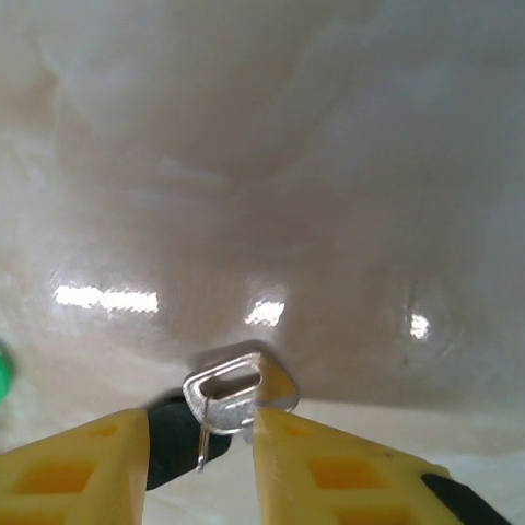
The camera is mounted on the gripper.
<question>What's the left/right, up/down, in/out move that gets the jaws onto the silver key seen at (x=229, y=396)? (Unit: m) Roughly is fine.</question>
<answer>right: 0.01 m, up: 0.00 m, forward: 0.01 m</answer>
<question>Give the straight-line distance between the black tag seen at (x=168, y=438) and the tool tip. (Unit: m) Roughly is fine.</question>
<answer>roughly 0.02 m</answer>
